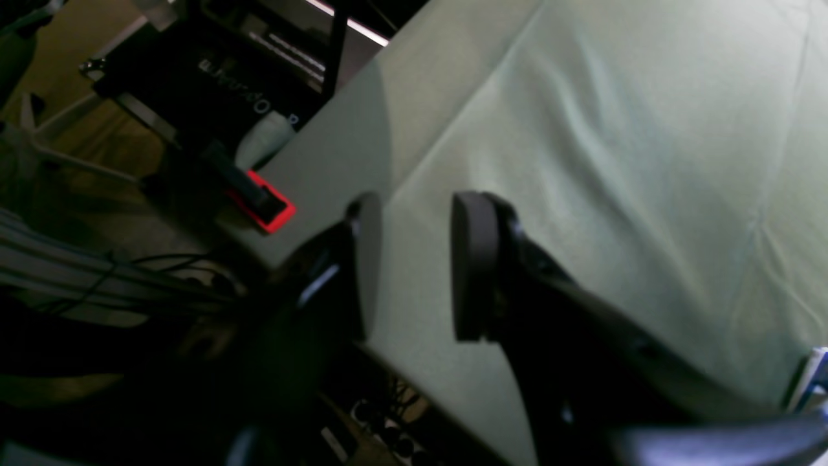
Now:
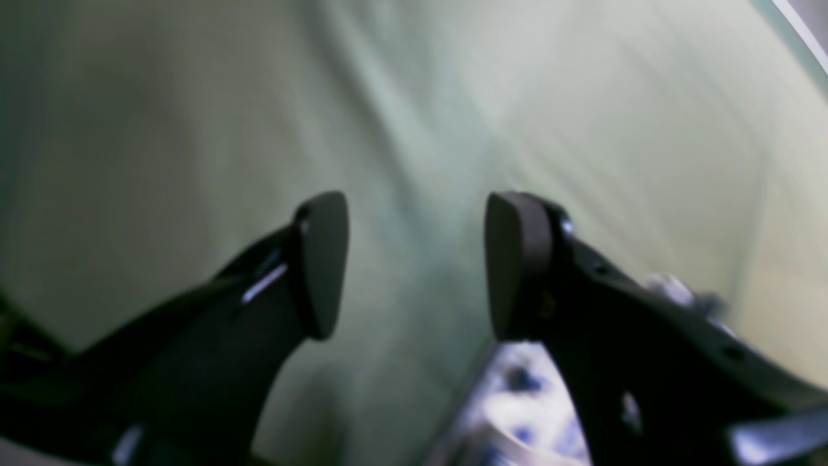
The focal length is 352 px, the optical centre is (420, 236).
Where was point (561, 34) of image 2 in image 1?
[805, 123]
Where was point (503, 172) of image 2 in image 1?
[764, 267]
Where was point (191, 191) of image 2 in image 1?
hidden
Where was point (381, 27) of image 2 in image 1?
[628, 140]
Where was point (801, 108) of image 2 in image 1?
out of view
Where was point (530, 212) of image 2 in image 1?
on the gripper
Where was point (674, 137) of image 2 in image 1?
out of view
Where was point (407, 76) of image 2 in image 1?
[657, 180]
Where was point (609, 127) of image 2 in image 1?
out of view
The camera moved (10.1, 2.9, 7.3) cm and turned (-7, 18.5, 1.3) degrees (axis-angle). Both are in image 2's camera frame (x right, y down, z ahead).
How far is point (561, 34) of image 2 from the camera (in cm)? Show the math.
In image 1: (805, 123)
Lens distortion: too large to triangulate
Depth by eye ≈ 30.0 cm
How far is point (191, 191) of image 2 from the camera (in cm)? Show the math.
In image 1: hidden, so can't triangulate
Depth by eye ≈ 19.4 cm
